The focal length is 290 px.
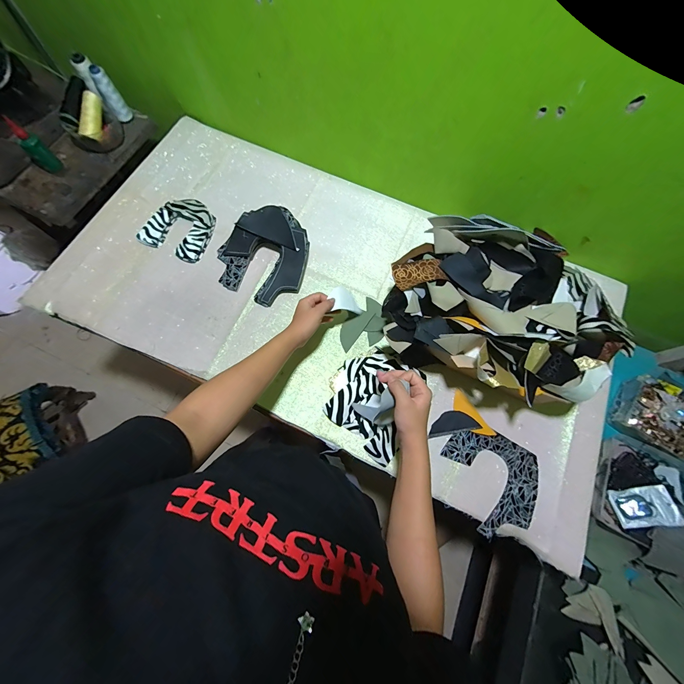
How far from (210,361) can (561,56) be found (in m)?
0.748

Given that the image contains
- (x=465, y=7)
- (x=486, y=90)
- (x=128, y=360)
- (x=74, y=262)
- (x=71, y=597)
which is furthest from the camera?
(x=128, y=360)

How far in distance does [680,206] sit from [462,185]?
35.6 cm

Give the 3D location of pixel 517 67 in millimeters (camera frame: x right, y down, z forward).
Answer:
(264, -413, 434)

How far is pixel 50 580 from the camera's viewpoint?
0.136m

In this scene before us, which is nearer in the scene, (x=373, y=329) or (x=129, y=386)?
(x=373, y=329)

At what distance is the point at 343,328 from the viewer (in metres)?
0.625

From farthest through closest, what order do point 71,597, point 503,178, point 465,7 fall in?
point 503,178 → point 465,7 → point 71,597

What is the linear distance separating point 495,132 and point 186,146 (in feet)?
2.437

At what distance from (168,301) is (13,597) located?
0.595 meters

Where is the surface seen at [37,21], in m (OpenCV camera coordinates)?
(-0.752, -0.790, 0.711)

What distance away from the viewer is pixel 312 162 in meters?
0.762

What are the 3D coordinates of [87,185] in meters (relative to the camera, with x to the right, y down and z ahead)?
(-0.635, -0.390, 0.718)

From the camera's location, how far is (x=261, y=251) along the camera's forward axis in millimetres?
679

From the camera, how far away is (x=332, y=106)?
60.7cm

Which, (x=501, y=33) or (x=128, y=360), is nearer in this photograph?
(x=501, y=33)

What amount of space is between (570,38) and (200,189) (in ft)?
2.462

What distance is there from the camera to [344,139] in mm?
666

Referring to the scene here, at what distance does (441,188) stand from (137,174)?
74.6cm

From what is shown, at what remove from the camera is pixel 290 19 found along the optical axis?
0.497 meters

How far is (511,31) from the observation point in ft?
1.336

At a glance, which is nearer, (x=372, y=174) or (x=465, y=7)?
(x=465, y=7)

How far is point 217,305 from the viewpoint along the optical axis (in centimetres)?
63.5
